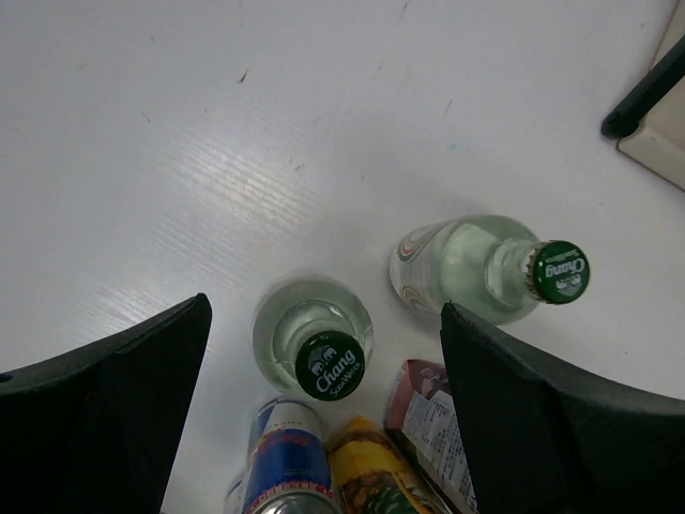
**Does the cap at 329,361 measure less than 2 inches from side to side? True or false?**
True.

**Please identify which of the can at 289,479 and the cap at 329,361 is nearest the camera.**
cap

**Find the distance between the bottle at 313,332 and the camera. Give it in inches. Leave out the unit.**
6.3

